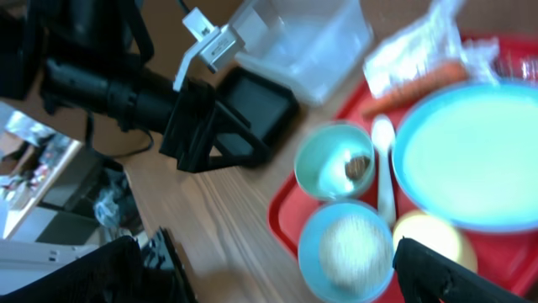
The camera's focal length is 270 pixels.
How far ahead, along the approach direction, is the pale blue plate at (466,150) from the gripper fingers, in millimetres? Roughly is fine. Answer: 235 millimetres.
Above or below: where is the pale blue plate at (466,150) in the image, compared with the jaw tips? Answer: Above.
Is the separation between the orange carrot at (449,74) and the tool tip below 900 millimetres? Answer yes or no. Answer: Yes.
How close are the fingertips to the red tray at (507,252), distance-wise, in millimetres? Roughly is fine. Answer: 312 millimetres.
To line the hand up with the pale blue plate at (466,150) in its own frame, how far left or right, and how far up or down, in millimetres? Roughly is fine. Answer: Right: 246 millimetres, down: 67 millimetres.
